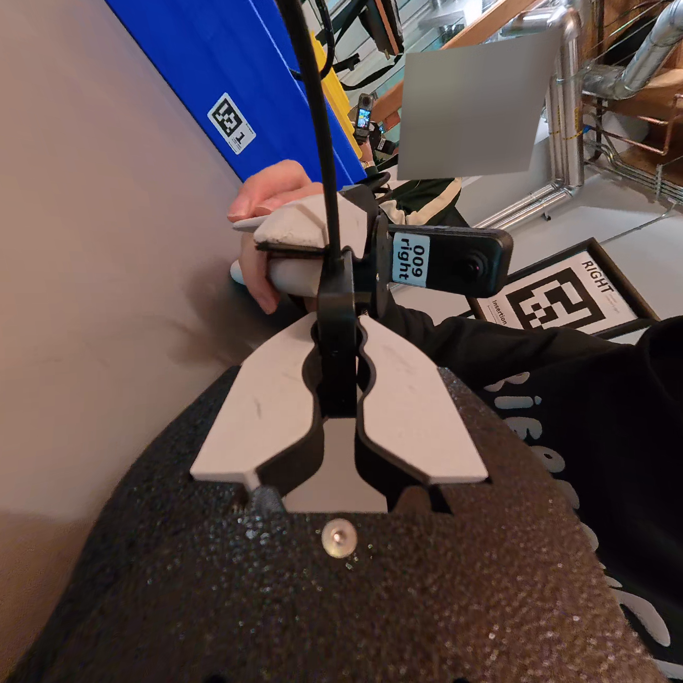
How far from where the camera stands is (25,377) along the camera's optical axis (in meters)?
0.107

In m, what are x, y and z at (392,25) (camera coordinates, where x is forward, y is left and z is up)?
(2.014, -0.361, 2.219)

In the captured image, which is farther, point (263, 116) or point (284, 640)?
point (263, 116)

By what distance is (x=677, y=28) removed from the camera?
5.875 feet

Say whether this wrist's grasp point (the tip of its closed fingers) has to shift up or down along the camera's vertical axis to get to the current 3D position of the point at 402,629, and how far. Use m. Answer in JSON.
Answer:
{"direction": "down", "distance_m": 0.051}

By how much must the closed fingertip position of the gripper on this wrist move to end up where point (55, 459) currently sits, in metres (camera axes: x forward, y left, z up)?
(-0.037, 0.105, -0.054)

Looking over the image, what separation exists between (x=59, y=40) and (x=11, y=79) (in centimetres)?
6.9

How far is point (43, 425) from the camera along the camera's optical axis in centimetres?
10.6

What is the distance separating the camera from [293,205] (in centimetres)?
10.7

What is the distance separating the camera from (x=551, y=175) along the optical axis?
11.554 feet

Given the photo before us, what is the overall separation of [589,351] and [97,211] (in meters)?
0.516

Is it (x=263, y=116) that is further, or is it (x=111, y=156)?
(x=263, y=116)

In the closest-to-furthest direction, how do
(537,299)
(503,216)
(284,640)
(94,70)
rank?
(284,640), (94,70), (537,299), (503,216)

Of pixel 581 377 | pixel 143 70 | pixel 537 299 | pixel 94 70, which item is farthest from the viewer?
pixel 537 299

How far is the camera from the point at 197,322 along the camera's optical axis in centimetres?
18.7

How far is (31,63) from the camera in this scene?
0.160m

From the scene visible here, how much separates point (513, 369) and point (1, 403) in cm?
46.9

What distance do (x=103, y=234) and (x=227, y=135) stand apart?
0.658 feet

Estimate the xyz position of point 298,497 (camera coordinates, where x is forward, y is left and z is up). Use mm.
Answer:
(199, 30, -108)

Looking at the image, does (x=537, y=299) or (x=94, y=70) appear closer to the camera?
(x=94, y=70)

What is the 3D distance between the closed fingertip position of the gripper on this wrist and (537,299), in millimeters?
770

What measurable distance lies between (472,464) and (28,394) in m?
0.152

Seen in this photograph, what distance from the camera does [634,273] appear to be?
261.3cm

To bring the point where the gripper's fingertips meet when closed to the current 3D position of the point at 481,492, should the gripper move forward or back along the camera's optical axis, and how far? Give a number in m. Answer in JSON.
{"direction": "back", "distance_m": 0.083}

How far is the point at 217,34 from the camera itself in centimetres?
24.0

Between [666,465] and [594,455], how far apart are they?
0.163ft

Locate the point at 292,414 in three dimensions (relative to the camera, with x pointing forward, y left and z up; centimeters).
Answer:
(7.7, 1.3, -2.0)
